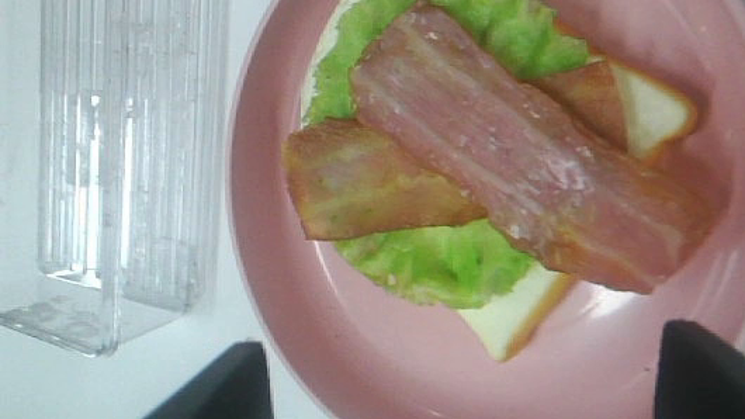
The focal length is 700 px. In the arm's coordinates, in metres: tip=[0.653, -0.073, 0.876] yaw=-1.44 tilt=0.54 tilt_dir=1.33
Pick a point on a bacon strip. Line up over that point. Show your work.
Bacon strip: pixel (607, 221)
Where the gripper would land: (614, 250)
Offset right in the image ≈ -0.003 m
Offset up in the image ≈ 0.009 m
Image right, in the arm's axes = (cos(yaw), sin(yaw)) = (cos(-1.44), sin(-1.44)) = (0.130, -0.991)
Image up, in the arm's axes = (-sin(yaw), cos(yaw)) = (0.991, 0.130)
Move = offset right × image right + offset up × image up = -0.003 × (0.130, -0.991) + 0.009 × (0.991, 0.130) = (0.009, 0.004) m
Goal = tip + move = (0.653, -0.073) + (0.009, 0.004) = (0.662, -0.069) m
Length of the move = √(0.009² + 0.004²) = 0.010 m
Lined up to begin with (within 0.02 m)? 0.010 < 0.02, so yes
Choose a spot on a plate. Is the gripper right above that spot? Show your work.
Plate: pixel (401, 373)
Where the gripper would land: (614, 250)
Offset right in the image ≈ -0.087 m
Offset up in the image ≈ -0.065 m
Image right, in the arm's axes = (cos(yaw), sin(yaw)) = (cos(-1.44), sin(-1.44)) = (0.130, -0.991)
Image up, in the arm's axes = (-sin(yaw), cos(yaw)) = (0.991, 0.130)
Move = offset right × image right + offset up × image up = -0.087 × (0.130, -0.991) + (-0.065) × (0.991, 0.130) = (-0.076, 0.078) m
Goal = tip + move = (0.653, -0.073) + (-0.076, 0.078) = (0.577, 0.005) m
Length of the move = √((-0.076)² + 0.078²) = 0.109 m
Lined up (within 0.02 m)? 0.109 ≥ 0.02, so no
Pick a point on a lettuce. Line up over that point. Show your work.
Lettuce: pixel (464, 266)
Where the gripper would land: (614, 250)
Offset right in the image ≈ -0.052 m
Offset up in the image ≈ -0.012 m
Image right, in the arm's axes = (cos(yaw), sin(yaw)) = (cos(-1.44), sin(-1.44)) = (0.130, -0.991)
Image up, in the arm's axes = (-sin(yaw), cos(yaw)) = (0.991, 0.130)
Move = offset right × image right + offset up × image up = -0.052 × (0.130, -0.991) + (-0.012) × (0.991, 0.130) = (-0.019, 0.050) m
Goal = tip + move = (0.653, -0.073) + (-0.019, 0.050) = (0.634, -0.023) m
Length of the move = √((-0.019)² + 0.050²) = 0.053 m
Lined up to begin with (within 0.02 m)? 0.053 ≥ 0.02, so no
